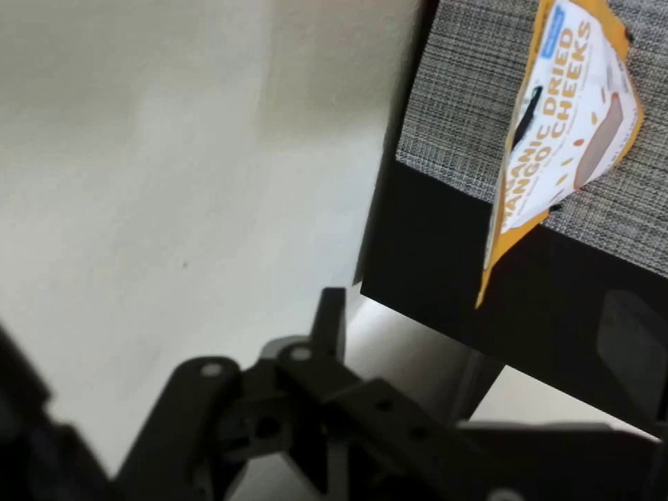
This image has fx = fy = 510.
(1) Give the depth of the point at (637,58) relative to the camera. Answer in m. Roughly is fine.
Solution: 0.32 m or so.
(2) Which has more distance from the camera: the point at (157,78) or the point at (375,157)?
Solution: The farther one is the point at (375,157).
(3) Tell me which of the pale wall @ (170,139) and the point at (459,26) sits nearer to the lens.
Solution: It looks like the pale wall @ (170,139) is nearer.
